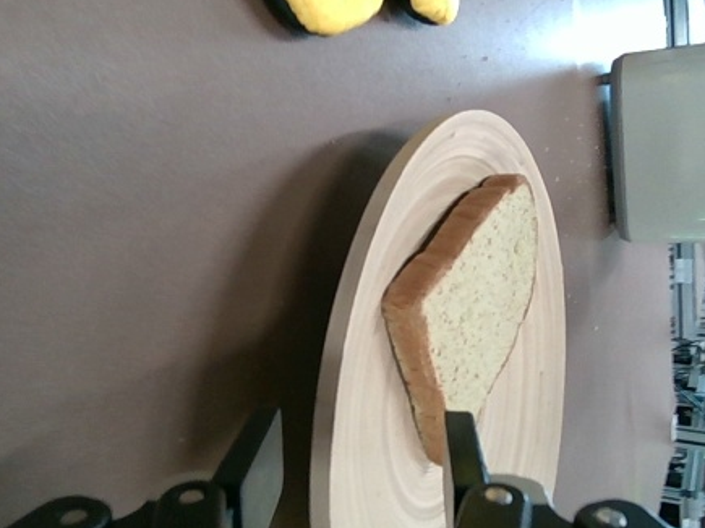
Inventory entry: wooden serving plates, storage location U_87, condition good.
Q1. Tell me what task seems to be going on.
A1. The gripper seems to be reaching for the slice of bread or the plate it is on.

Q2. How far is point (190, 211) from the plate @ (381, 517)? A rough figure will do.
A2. 16 cm.

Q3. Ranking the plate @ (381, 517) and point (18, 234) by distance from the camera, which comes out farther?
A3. The plate @ (381, 517).

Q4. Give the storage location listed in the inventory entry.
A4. The storage location is U_87.

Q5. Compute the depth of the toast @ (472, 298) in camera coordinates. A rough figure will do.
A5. 32 cm.

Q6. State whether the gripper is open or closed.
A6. The gripper is open.

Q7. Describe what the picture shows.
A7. A slice of bread sits on a round wooden plate on a greyish-brown surface, with black gripper fingers at the bottom edge, part of a yellow and black object at the top and a pale grey object on the right.

